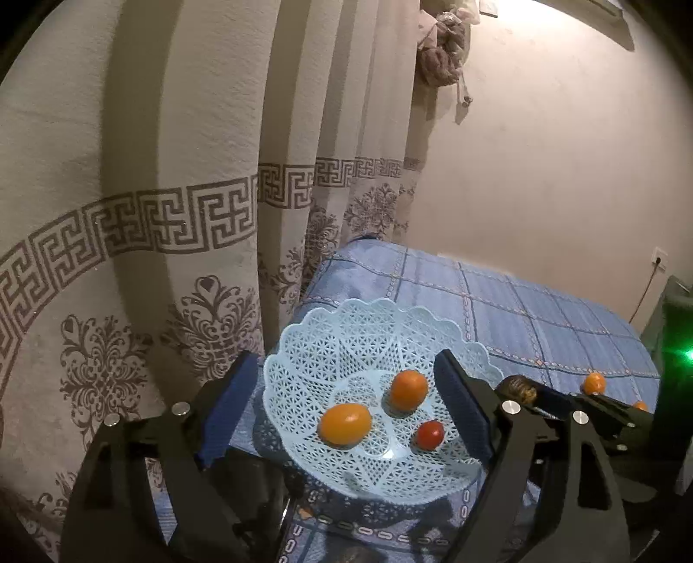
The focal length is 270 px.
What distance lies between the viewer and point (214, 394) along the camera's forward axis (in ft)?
0.260

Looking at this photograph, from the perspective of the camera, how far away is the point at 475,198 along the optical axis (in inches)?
40.77

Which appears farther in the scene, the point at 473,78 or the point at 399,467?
the point at 473,78

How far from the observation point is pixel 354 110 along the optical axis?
39.0 cm

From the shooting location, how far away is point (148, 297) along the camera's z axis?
0.189 meters

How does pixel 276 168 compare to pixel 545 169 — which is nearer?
pixel 276 168

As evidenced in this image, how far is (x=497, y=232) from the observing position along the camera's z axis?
1054 millimetres

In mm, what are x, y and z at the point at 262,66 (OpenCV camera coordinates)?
(-60, -159, 140)

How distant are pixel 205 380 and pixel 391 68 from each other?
2.407 feet

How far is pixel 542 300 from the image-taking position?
0.468m

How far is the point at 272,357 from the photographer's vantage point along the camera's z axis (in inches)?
8.31

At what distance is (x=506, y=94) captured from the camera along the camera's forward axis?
2.508 feet

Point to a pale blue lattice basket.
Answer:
(346, 329)

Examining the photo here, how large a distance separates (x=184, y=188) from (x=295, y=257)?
0.181 meters

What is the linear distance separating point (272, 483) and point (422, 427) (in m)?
0.134

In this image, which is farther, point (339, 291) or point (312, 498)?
point (339, 291)

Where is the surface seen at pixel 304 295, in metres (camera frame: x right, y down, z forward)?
(-0.060, 0.017, 0.402)

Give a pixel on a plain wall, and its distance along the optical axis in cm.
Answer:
(541, 151), 81.8 cm
